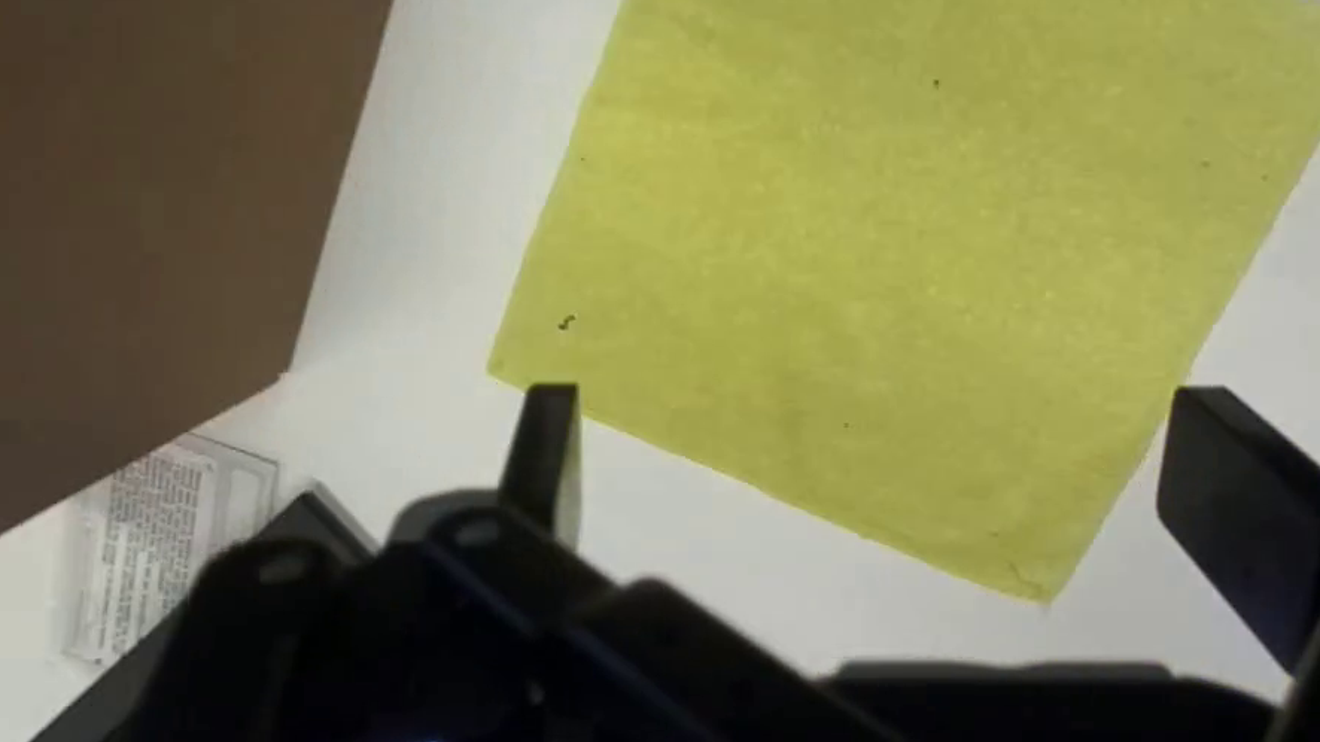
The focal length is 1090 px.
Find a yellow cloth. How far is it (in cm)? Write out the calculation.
Location: (931, 146)
Endpoints: (617, 18), (1258, 248)
Span in the image = sqrt((1258 - 617)^2 + (248 - 18)^2) = 681 px
Actual span: about 31.4 cm
Distance from the camera = focal length * actual span / span in the image = 1090 * 31.4 / 681 = 50.3 cm
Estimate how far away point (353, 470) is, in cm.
62.9
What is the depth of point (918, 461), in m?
0.55
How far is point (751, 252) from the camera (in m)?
0.54
